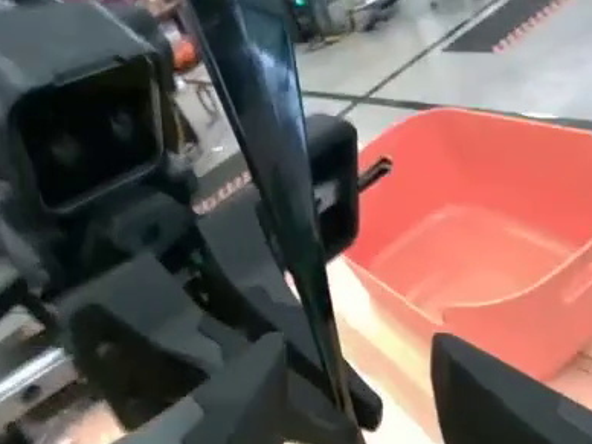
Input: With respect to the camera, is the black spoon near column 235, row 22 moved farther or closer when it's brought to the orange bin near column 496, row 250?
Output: farther
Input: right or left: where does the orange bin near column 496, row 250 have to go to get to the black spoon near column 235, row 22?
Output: left
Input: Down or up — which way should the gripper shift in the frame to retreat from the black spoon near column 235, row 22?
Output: down
